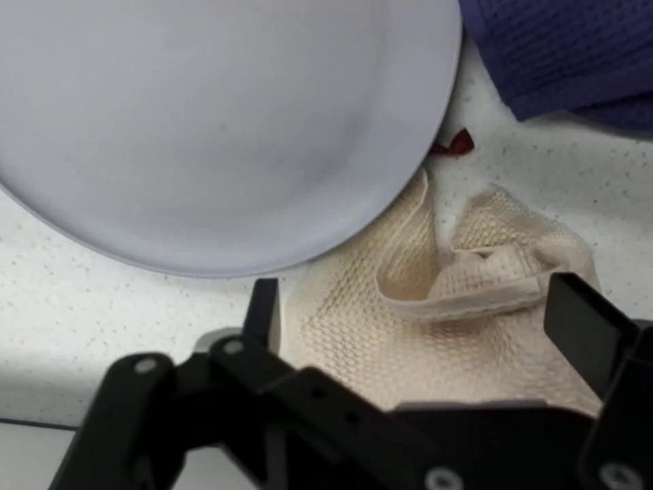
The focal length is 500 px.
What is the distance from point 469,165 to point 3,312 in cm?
32.6

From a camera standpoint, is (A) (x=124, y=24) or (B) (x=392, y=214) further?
(B) (x=392, y=214)

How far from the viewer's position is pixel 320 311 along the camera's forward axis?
1.064ft

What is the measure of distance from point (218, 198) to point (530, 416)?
0.757 ft

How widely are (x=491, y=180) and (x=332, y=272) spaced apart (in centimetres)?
11.0

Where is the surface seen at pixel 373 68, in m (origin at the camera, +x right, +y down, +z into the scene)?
(0.024, -0.090, 0.251)

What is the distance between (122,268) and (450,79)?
0.762 ft

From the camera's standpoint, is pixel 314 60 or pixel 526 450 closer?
pixel 526 450

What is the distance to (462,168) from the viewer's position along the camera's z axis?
28.5 centimetres

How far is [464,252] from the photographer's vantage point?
29.8 centimetres

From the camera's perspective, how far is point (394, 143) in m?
0.267

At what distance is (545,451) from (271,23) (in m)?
0.221

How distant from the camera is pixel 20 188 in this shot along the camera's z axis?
10.98 inches

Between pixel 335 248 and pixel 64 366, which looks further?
pixel 64 366

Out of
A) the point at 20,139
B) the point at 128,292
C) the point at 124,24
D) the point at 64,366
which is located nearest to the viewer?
the point at 124,24

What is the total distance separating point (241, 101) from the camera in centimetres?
26.1

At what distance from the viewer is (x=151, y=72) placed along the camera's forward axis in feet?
0.829

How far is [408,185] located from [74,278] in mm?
226

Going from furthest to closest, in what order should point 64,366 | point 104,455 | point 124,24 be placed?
point 64,366
point 124,24
point 104,455

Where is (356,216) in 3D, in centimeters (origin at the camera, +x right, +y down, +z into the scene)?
(1.7, -1.7, 28.5)

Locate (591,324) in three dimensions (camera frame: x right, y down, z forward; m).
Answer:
(0.072, 0.022, 0.135)

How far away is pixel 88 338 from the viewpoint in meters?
0.358

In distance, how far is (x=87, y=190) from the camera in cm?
28.6
